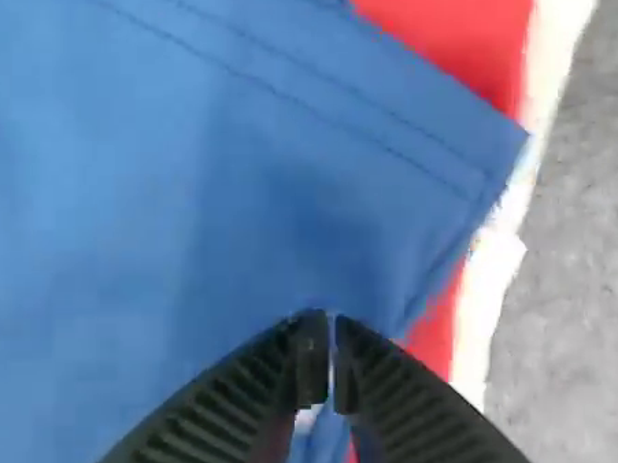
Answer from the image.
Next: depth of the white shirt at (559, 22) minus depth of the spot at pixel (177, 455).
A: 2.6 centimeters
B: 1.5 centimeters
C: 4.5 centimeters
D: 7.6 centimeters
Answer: D
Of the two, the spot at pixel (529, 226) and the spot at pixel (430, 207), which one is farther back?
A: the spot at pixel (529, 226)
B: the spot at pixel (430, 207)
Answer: A
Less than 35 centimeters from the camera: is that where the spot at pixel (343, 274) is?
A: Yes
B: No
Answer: A
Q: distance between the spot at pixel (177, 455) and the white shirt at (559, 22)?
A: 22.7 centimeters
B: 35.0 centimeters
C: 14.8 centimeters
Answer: C
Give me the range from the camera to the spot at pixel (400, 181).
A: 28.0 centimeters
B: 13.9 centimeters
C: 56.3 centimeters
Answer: B
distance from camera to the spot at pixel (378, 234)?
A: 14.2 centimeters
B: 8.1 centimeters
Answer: A
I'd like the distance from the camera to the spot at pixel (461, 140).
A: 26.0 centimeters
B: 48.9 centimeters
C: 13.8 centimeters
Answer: C
